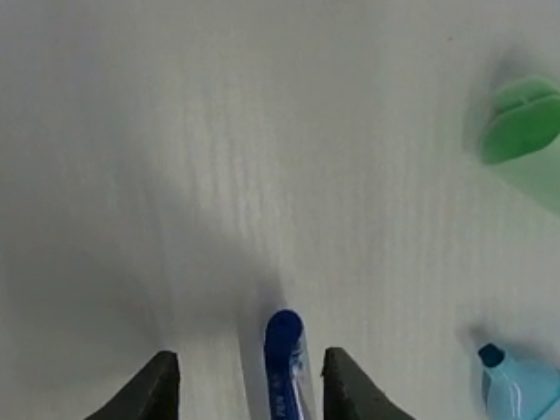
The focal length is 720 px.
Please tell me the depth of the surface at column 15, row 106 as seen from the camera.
The surface at column 15, row 106 sits about 12.7 cm away.
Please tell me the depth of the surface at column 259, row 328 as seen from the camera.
The surface at column 259, row 328 sits about 15.8 cm away.
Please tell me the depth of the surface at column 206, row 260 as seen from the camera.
The surface at column 206, row 260 sits about 14.9 cm away.
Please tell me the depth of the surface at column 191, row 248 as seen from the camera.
The surface at column 191, row 248 sits about 14.7 cm away.
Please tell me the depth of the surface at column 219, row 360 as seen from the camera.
The surface at column 219, row 360 sits about 15.6 cm away.
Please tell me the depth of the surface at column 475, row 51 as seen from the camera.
The surface at column 475, row 51 sits about 15.9 cm away.
